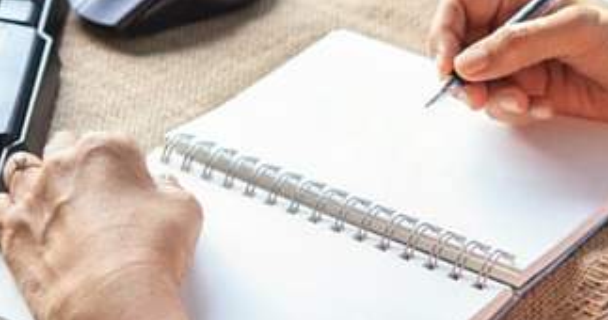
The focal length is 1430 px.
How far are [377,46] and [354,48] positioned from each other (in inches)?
0.6

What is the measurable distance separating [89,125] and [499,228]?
28cm

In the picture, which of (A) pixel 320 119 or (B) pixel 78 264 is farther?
(A) pixel 320 119

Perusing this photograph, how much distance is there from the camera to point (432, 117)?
0.89 meters

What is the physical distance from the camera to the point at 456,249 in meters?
0.77

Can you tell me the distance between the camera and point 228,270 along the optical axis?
771mm

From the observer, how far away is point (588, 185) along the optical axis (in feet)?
2.71

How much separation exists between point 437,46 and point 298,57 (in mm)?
100

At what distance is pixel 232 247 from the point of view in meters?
0.79

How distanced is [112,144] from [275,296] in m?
0.14

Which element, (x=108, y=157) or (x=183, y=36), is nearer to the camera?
(x=108, y=157)

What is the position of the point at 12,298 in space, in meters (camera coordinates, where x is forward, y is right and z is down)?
(0.76, -0.15, 0.07)

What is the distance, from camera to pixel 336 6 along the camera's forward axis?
40.7 inches

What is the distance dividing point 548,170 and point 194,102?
0.24 m

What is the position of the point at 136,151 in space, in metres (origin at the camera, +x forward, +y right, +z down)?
(0.82, -0.10, 0.00)

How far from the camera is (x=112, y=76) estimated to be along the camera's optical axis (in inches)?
38.0

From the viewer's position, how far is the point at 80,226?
770 mm

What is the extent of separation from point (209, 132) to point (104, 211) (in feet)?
0.39

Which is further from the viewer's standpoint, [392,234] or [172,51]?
[172,51]

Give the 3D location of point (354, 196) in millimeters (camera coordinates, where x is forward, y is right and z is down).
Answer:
(809, 29, 21)

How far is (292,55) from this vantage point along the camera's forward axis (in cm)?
98
